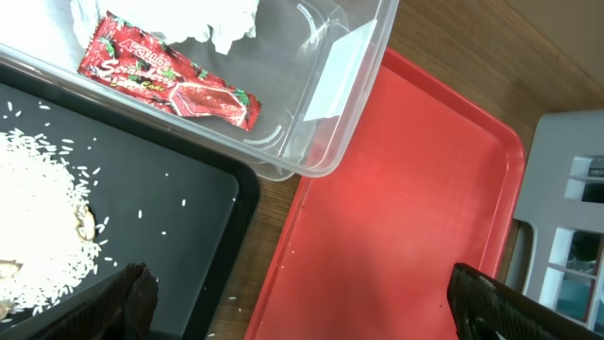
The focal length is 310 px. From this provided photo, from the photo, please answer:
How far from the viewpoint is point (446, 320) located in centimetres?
37.7

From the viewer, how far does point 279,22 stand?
28.9 cm

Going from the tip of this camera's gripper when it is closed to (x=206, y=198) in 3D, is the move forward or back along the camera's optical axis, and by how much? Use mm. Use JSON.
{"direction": "forward", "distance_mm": 173}

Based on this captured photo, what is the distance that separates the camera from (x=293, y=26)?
0.293 m

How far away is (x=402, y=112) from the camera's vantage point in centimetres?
34.7

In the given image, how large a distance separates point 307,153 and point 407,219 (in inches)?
7.02

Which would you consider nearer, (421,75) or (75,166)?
(75,166)

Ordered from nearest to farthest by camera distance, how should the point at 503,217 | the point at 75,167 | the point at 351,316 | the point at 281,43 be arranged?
the point at 75,167 → the point at 281,43 → the point at 351,316 → the point at 503,217

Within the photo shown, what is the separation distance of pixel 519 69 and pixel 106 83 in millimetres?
503

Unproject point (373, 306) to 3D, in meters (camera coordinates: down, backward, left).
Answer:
(0.149, -0.336, -0.078)

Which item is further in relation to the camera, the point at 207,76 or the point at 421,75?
the point at 421,75

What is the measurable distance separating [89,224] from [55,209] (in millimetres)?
25

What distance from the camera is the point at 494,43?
0.408 meters

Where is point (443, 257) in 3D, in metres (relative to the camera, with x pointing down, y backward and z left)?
(0.106, -0.374, -0.172)

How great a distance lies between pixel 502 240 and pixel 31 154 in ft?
1.657

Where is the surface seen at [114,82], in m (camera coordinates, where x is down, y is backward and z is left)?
(-0.067, -0.232, 0.143)

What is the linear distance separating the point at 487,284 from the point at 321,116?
183 mm

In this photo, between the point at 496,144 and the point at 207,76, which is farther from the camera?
the point at 496,144

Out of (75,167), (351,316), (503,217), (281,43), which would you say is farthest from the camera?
(503,217)

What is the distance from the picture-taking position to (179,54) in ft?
0.807

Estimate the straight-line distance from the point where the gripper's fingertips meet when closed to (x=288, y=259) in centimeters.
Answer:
20.9

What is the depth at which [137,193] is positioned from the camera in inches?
9.74

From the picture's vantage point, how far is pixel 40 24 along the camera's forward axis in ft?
0.724

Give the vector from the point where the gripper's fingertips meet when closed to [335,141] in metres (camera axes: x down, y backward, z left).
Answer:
(-0.054, -0.113, -0.023)

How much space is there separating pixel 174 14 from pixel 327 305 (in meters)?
0.299

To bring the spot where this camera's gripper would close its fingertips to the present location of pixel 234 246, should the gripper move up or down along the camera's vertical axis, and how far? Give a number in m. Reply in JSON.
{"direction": "down", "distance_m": 0.032}

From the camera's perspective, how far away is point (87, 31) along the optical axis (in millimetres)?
225
